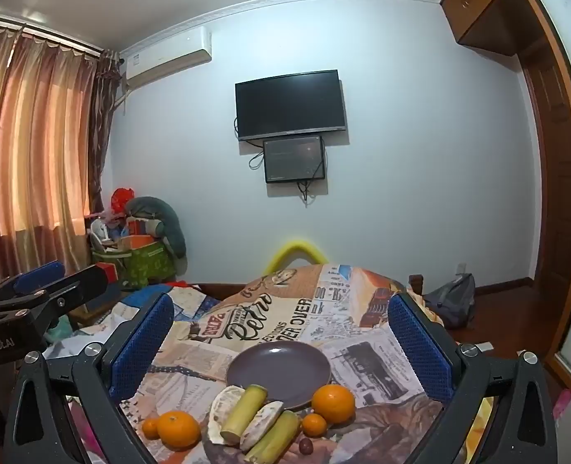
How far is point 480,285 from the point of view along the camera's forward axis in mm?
1612

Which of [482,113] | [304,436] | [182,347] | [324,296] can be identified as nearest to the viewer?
[304,436]

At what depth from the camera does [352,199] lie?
1.668m

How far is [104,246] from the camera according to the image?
1.578 meters

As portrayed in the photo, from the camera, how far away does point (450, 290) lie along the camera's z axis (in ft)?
4.481

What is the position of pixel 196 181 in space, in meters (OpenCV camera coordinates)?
(-0.677, -0.382, 1.835)

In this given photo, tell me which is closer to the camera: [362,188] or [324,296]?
[324,296]

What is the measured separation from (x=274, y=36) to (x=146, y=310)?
2.094 metres

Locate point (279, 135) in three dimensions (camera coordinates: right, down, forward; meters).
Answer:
(-0.039, -0.638, 1.613)

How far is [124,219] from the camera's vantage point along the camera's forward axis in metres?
1.759

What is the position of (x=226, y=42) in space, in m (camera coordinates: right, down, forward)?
(-0.461, -1.510, 1.599)

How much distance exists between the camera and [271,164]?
64.62 inches

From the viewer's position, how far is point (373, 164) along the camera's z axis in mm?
1601

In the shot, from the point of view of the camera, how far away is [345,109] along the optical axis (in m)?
1.565

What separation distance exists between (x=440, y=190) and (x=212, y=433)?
1837mm

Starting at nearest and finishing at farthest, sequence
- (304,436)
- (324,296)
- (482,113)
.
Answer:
(304,436) < (324,296) < (482,113)

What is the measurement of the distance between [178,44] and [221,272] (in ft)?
6.262

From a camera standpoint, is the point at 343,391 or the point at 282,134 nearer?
the point at 343,391

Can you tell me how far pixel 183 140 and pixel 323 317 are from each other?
1.717 meters

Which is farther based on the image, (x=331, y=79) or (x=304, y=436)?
(x=331, y=79)

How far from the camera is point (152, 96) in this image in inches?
70.53

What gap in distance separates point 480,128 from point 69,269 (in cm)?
324.7

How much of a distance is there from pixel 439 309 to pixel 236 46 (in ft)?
7.788
